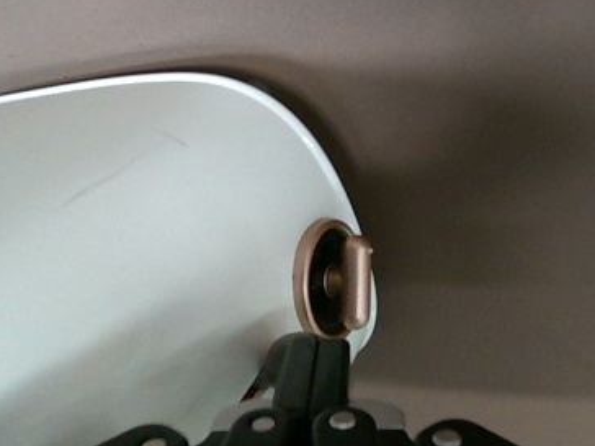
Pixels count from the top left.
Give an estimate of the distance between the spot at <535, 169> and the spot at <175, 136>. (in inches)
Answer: About 4.4 inches.
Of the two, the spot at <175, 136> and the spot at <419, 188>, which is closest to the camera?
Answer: The spot at <175, 136>.
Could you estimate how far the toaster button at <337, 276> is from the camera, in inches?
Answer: About 8.0 inches.
